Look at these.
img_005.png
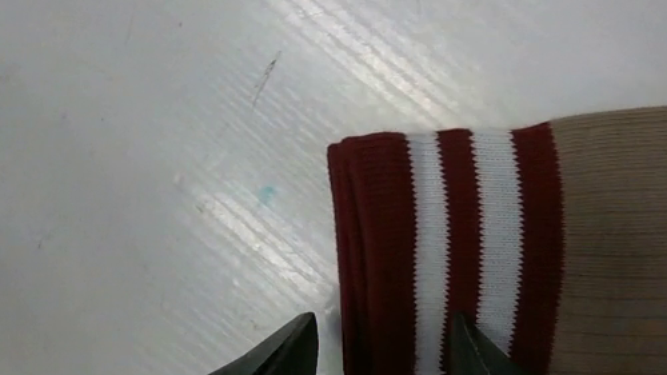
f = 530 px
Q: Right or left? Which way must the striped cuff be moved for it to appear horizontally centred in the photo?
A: Left
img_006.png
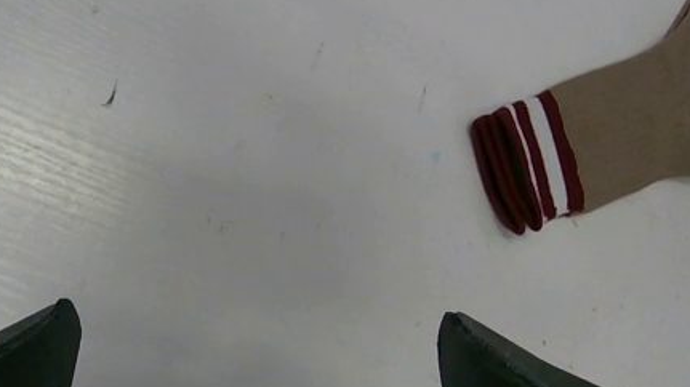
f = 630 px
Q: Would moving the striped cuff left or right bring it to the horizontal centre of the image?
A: Left
